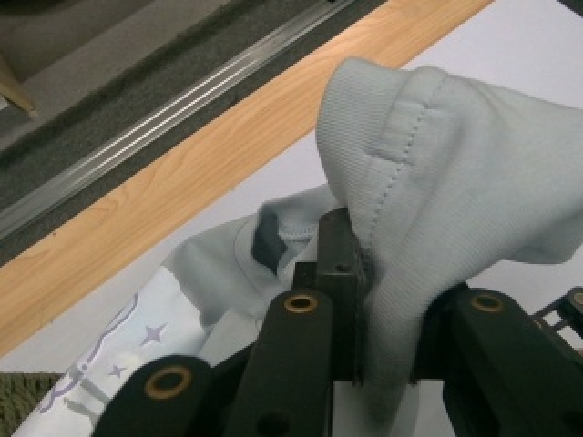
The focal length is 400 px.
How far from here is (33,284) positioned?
0.40 m

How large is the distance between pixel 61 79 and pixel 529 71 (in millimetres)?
1384

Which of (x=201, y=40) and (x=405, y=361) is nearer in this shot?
(x=405, y=361)

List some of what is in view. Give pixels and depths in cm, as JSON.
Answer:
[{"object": "ribbed hem", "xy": [398, 164], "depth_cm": 8.7}]

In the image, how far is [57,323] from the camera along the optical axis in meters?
0.36

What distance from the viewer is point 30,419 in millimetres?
204

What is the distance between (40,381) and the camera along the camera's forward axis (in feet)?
0.88

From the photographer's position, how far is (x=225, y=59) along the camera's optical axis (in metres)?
1.27

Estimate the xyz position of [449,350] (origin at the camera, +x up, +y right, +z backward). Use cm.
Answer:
(-2.6, 3.1, -7.5)

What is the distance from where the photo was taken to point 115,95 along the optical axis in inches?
50.28

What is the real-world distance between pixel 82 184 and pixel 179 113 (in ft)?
1.11

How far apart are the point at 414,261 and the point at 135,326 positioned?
0.18m

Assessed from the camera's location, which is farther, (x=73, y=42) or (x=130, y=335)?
(x=73, y=42)

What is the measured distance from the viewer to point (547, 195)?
7.4cm

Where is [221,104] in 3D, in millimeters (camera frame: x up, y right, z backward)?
(344, -208, -1211)

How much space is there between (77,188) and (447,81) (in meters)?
1.26

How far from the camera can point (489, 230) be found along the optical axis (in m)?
0.07
